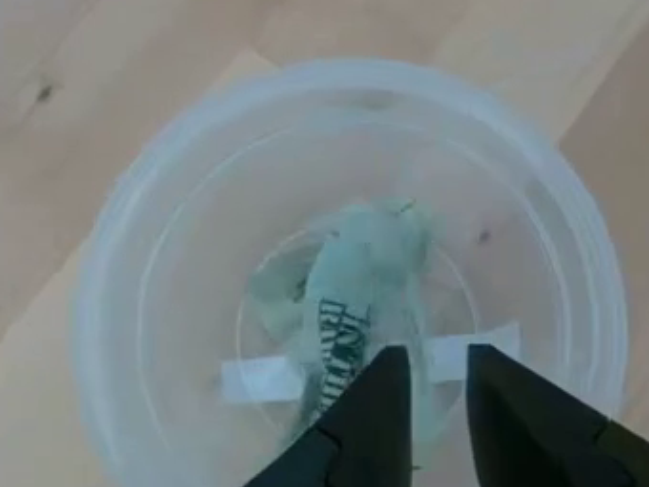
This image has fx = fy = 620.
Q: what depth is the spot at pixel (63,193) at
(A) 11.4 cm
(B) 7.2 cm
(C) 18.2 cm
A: C
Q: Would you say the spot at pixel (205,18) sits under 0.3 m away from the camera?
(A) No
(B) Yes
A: B
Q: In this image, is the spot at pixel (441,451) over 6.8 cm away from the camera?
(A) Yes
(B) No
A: A
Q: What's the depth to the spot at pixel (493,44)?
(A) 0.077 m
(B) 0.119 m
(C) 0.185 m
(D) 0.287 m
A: C
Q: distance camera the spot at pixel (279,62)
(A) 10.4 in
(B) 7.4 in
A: B
